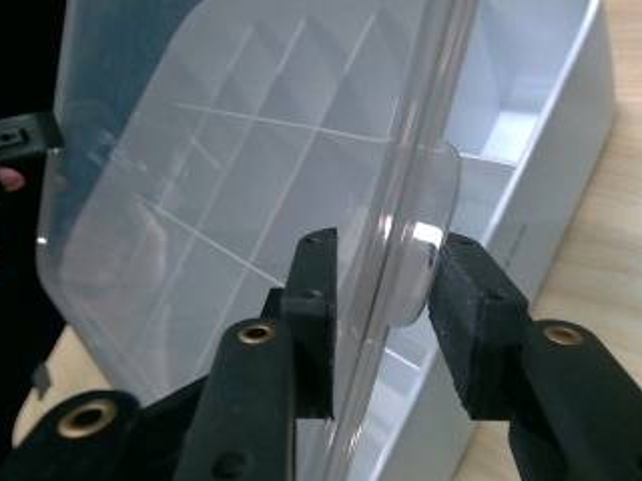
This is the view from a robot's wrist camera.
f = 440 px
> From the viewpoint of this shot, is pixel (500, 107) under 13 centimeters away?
No
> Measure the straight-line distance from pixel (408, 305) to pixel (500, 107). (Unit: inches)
6.7 inches
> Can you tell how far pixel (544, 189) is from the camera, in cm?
14.7 centimeters
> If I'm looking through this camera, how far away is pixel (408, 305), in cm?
9.3 centimeters
